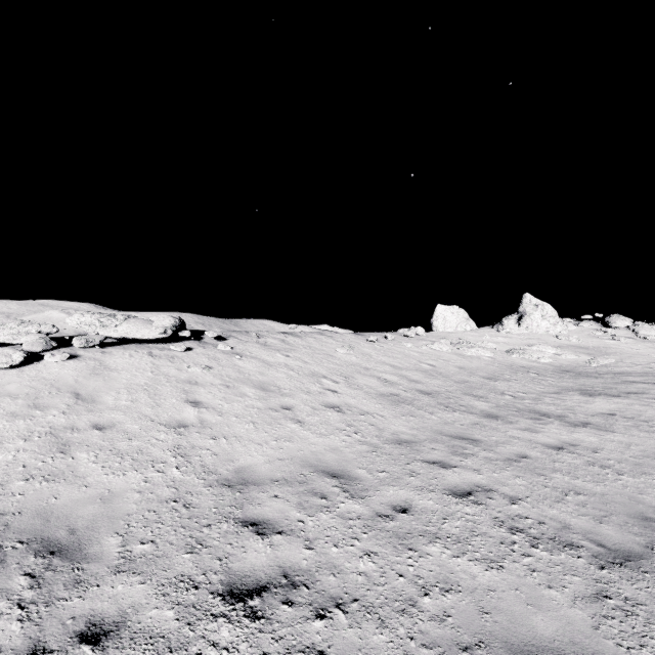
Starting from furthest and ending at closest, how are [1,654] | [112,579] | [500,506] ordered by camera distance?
[500,506] → [112,579] → [1,654]

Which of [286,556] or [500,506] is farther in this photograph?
[500,506]

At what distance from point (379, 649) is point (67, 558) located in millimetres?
3612

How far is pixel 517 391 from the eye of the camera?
1301cm

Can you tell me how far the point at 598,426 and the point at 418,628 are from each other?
9.67 meters

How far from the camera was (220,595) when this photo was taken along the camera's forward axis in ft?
11.7

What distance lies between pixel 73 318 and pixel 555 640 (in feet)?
44.7

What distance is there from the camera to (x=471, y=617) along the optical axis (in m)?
3.62

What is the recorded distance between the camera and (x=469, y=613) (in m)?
3.67

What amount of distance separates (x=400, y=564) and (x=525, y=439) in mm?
6276

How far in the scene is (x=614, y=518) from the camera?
559cm

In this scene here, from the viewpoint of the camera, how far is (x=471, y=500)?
5.80 meters

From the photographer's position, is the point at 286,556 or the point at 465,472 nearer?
the point at 286,556

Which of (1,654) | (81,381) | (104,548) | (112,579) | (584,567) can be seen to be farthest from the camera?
(81,381)

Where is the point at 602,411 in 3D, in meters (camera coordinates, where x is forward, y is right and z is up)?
(10.95, 9.18, -2.82)

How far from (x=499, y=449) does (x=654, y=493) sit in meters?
2.74

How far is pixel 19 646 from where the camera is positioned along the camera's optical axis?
9.46 ft

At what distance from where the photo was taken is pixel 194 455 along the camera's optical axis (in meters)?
6.24

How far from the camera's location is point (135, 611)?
10.8 feet

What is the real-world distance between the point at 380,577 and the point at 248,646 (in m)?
1.70

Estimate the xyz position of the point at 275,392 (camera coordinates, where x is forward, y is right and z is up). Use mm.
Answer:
(9609, -1516, -1907)

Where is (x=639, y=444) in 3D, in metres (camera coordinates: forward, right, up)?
(8.70, 8.27, -3.11)
